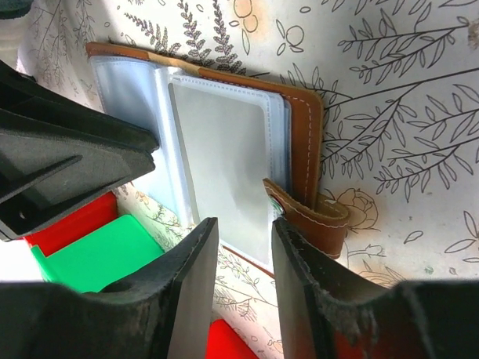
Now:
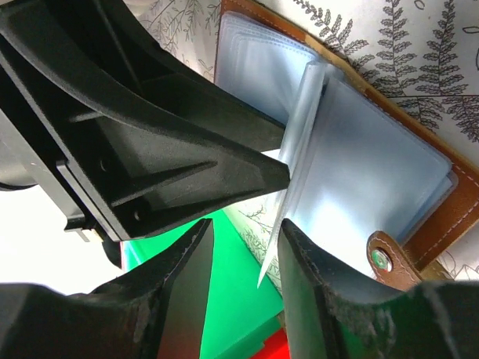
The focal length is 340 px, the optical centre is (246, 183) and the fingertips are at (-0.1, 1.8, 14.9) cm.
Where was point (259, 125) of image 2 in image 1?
[126, 134]
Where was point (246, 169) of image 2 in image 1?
[110, 158]
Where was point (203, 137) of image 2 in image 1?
[60, 134]
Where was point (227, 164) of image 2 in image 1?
[92, 156]
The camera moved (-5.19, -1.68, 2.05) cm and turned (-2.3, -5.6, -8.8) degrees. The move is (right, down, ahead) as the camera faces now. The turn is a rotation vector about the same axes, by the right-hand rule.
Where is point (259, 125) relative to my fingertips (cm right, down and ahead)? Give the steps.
Match in image 1: (126, 134)
Lens distortion: small
Without the rotation = (126, 134) rotated by (2.3, 5.6, 8.8) degrees = (171, 107)
Shift in x = 171 − 259 = -88 px
Pixels from centre = 171 − 246 = -75 px
Depth = (focal length × move right − pixels from centre × move ahead) / shift = (340 × (-5.19) − (-75) × 2.05) / (-88) = (-1764.6 − (-153.75)) / (-88) = -1610.85 / (-88) = 18.3 cm
Right of the camera = (x − centre x) × depth / focal length = (259 − 246) × 18.3 / 340 = 0.7 cm
Down from the camera = (y − centre y) × depth / focal length = (125 − 183) × 18.3 / 340 = -3.1 cm
Offset = (right, down, depth) − fingertips = (0.7, -3.1, 18.3) − (-0.1, 1.8, 14.9) = (0.8, -4.9, 3.4) cm
If I closed now, would that point be between the fingertips? no
